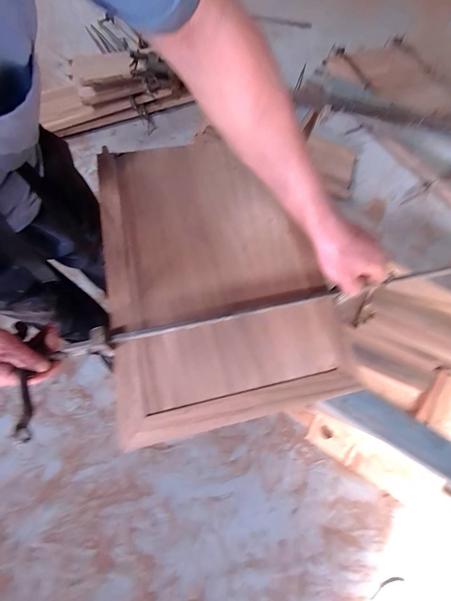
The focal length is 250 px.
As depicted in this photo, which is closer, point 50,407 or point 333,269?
point 333,269

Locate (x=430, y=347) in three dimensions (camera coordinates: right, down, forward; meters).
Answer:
(0.746, 0.171, 0.903)

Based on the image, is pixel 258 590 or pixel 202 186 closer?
pixel 202 186

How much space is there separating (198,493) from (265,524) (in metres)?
0.259

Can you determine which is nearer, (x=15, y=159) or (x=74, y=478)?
(x=15, y=159)

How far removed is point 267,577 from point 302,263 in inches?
43.10

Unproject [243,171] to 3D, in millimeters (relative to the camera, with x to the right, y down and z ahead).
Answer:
(34, -242, 466)

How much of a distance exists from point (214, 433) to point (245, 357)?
0.751m

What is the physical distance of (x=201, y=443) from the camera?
954mm

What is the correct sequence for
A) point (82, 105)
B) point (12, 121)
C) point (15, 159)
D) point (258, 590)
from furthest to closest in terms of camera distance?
point (82, 105), point (258, 590), point (15, 159), point (12, 121)

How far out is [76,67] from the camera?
128.2 cm

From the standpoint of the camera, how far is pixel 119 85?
4.116 feet

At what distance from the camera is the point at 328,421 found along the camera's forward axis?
2.749 feet

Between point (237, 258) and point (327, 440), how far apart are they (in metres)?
0.746

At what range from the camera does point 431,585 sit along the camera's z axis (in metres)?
0.873

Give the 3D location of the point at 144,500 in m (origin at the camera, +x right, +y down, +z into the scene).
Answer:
(-0.296, 0.729, 0.904)

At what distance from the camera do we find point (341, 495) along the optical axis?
914 millimetres

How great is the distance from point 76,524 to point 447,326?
153.4cm

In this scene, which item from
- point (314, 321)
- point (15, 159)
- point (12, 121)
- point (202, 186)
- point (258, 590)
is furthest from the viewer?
point (258, 590)

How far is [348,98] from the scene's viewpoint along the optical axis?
0.573m

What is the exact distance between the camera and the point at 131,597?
0.814 metres

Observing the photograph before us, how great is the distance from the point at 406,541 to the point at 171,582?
824 millimetres

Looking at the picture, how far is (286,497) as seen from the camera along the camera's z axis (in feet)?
3.028
